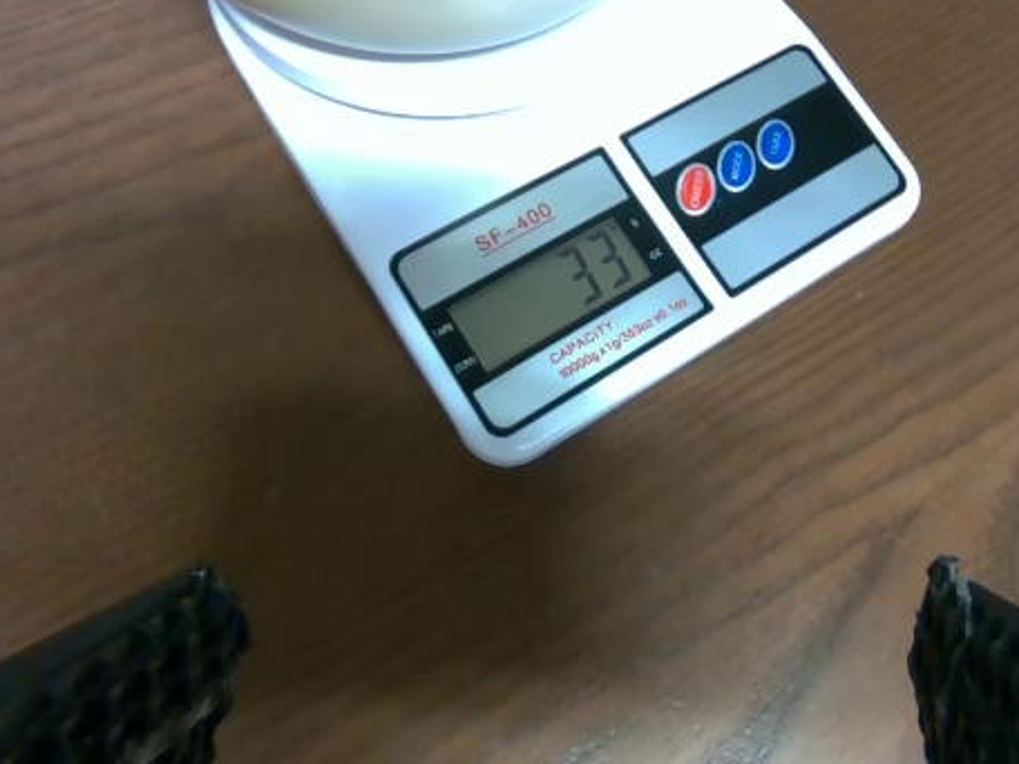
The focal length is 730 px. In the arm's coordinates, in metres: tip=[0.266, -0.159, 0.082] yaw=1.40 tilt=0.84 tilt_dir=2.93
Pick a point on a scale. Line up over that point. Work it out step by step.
Scale: at (845, 184)
Going straight down, the gripper lands at: (561, 636)
Error right in the picture: about 0.078 m
Error up in the picture: about 0.120 m
Picture right, in the arm's axes = (cos(yaw), sin(yaw)) = (cos(1.40), sin(1.40)) = (0.170, 0.985)
Picture up, in the arm's axes = (-sin(yaw), cos(yaw)) = (-0.985, 0.170)
Move = error right * picture right + error up * picture up = 0.078 * (0.170, 0.985) + 0.120 * (-0.985, 0.170) = (-0.105, 0.097) m
Goal = tip + move = (0.266, -0.159) + (-0.105, 0.097) = (0.161, -0.062) m
Distance to move = sqrt((-0.105)^2 + 0.097^2) = 0.143 m
Already lined up (within 0.02 m)? 0.143 >= 0.02, so no
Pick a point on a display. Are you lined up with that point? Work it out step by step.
Display: at (559, 295)
Going straight down, the gripper lands at: (561, 636)
Error right in the picture: about -0.002 m
Error up in the picture: about 0.082 m
Picture right, in the arm's axes = (cos(yaw), sin(yaw)) = (cos(1.40), sin(1.40)) = (0.170, 0.985)
Picture up, in the arm's axes = (-sin(yaw), cos(yaw)) = (-0.985, 0.170)
Move = error right * picture right + error up * picture up = -0.002 * (0.170, 0.985) + 0.082 * (-0.985, 0.170) = (-0.081, 0.012) m
Goal = tip + move = (0.266, -0.159) + (-0.081, 0.012) = (0.185, -0.147) m
Distance to move = sqrt((-0.081)^2 + 0.012^2) = 0.082 m
Lined up (within 0.02 m)? 0.082 >= 0.02, so no
